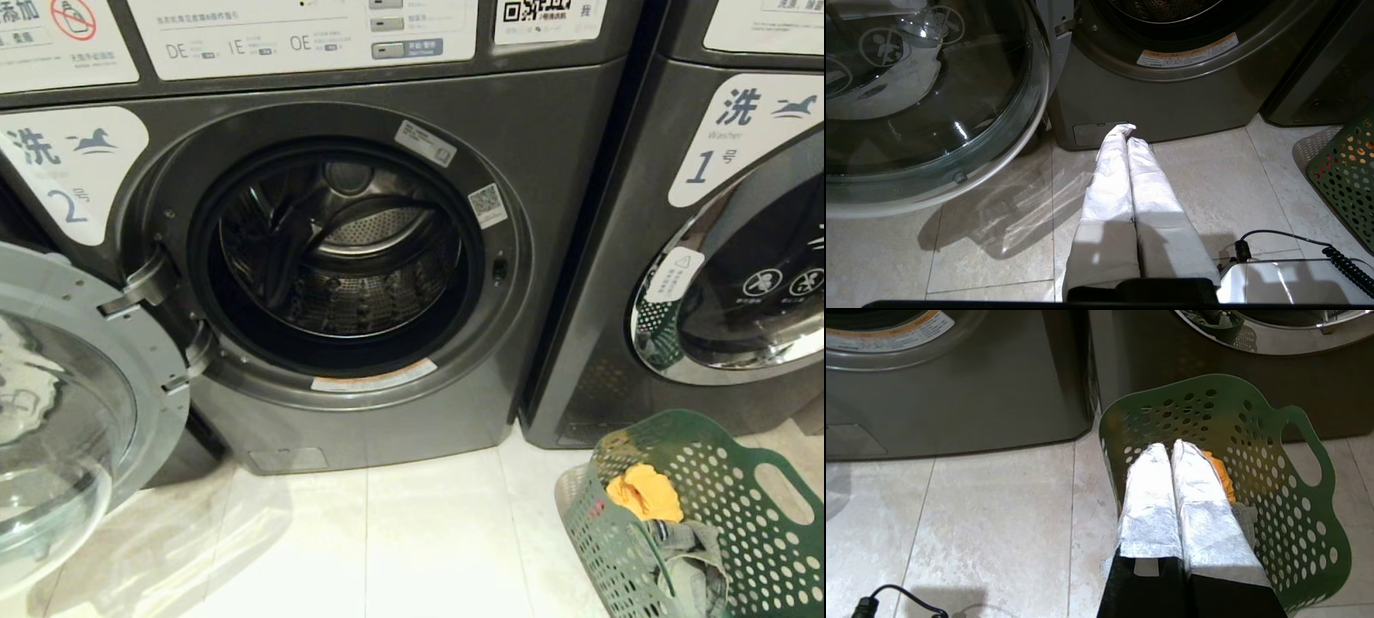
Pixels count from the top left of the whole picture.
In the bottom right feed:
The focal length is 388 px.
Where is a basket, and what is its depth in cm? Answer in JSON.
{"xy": [1279, 493], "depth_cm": 61.5}
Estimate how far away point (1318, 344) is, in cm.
65.4
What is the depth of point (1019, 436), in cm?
88.4
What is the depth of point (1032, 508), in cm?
85.3
